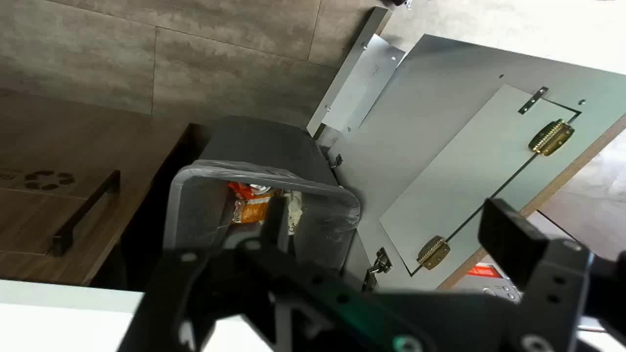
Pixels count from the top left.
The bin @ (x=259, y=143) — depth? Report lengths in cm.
93.0

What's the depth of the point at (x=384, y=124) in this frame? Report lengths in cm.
89.9

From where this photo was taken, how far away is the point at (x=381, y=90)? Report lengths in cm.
101.9

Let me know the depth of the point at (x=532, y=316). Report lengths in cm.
7.6

